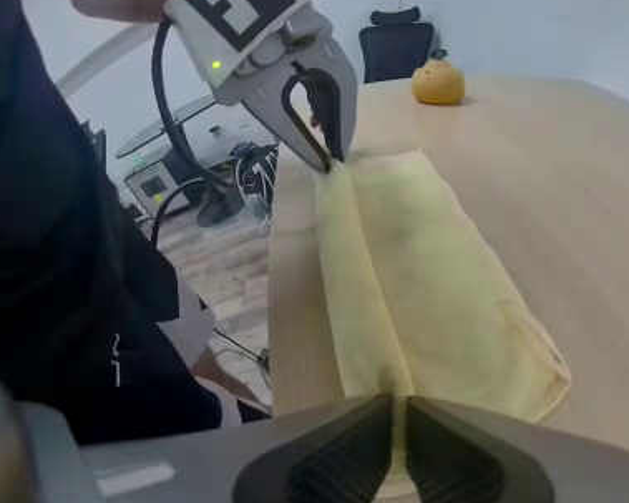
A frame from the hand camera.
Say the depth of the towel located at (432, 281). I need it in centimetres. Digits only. 15.1
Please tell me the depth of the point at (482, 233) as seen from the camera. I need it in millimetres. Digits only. 163
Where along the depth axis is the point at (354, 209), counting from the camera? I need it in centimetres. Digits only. 20.6
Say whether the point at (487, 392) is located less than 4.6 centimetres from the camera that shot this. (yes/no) No.
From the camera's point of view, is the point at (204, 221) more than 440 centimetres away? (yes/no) No.
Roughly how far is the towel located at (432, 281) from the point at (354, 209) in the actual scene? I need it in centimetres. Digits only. 8.9
